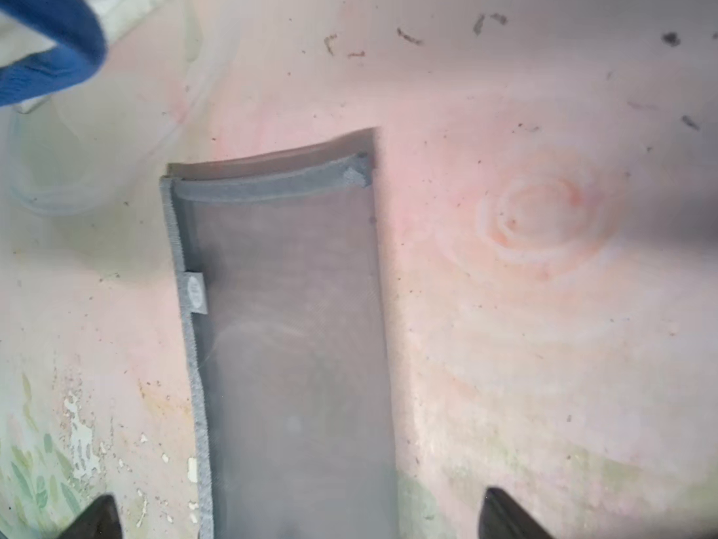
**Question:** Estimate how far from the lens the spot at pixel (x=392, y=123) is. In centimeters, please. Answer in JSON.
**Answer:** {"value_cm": 16.0}

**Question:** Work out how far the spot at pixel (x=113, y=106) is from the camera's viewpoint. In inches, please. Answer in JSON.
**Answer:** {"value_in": 9.0}

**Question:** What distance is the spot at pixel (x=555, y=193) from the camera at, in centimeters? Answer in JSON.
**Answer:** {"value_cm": 14.4}

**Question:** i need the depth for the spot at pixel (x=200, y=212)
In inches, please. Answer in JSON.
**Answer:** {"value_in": 8.4}

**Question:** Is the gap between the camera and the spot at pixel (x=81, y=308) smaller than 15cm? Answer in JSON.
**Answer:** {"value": false}

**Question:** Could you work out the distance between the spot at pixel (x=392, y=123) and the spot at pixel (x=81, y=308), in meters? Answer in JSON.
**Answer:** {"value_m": 0.262}

